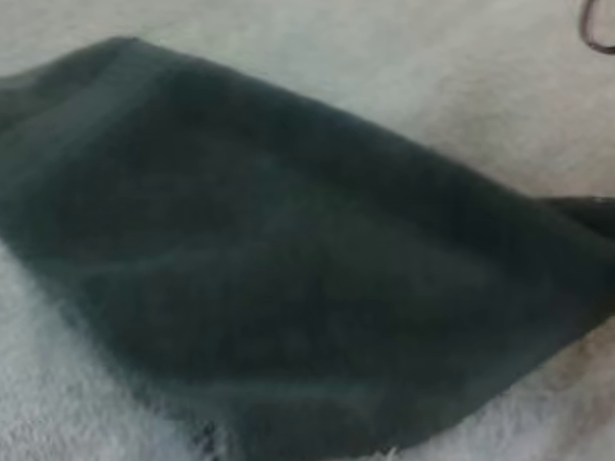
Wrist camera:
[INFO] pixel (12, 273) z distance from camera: 40 centimeters
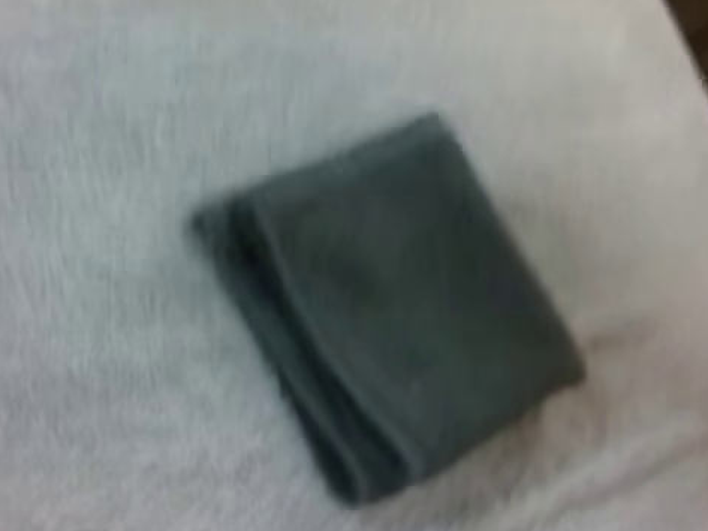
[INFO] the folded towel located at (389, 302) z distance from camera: 38 centimeters
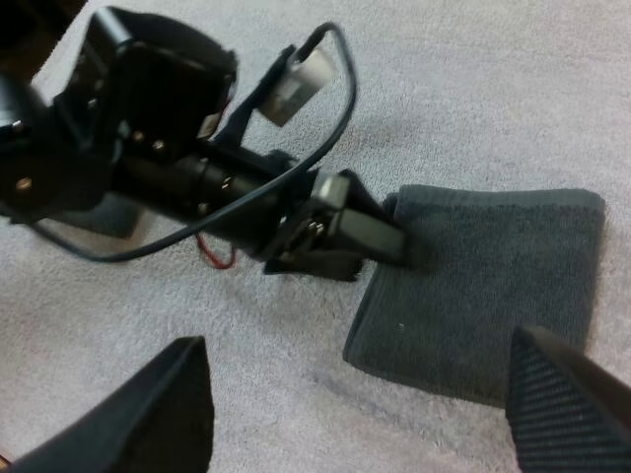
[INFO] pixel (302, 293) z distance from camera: 46 centimeters
